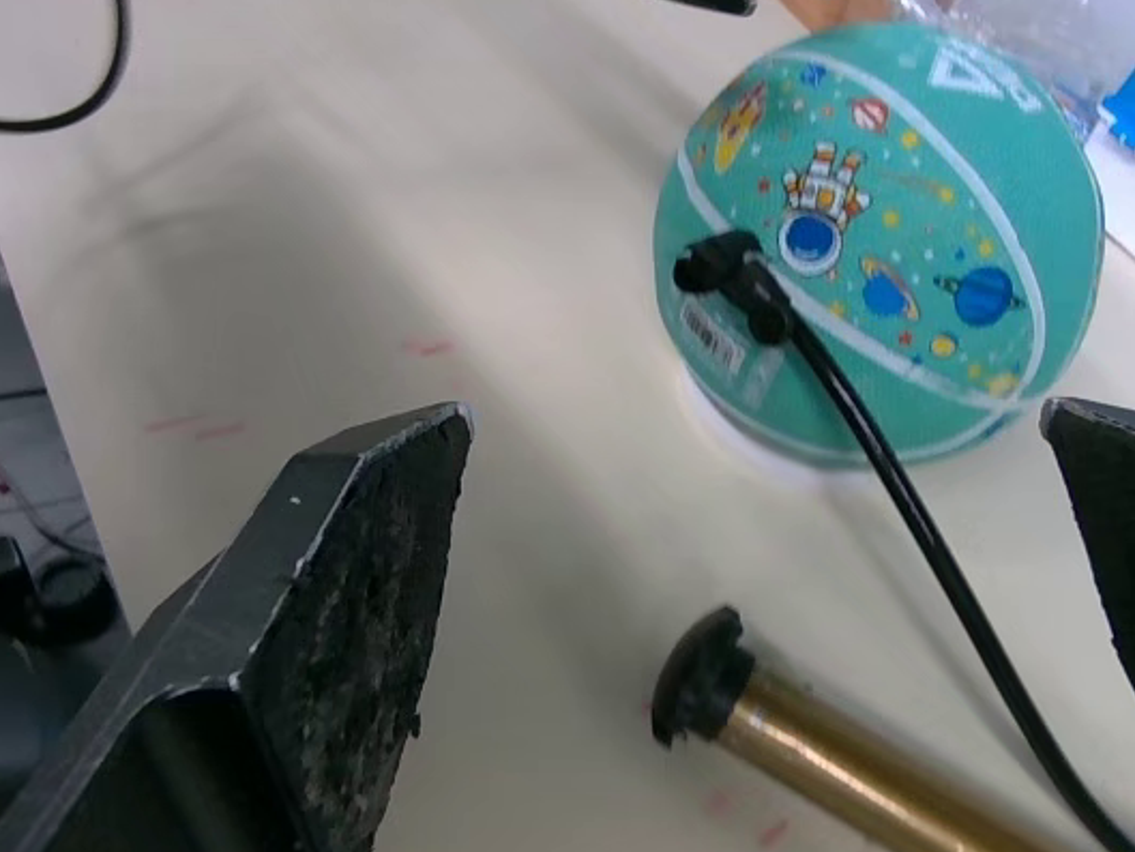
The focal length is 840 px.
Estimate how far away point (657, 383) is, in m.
0.397
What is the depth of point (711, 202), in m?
0.306
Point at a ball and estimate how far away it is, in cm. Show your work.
Position in the image: (912, 183)
Edge pixels: (655, 243), (1101, 243)
Span in the image = 1101 - 655 = 446 px
True span: about 16.0 cm
Distance from the camera = focal length * true span / span in the image = 840 * 16.0 / 446 = 30.1 cm
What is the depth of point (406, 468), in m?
0.080
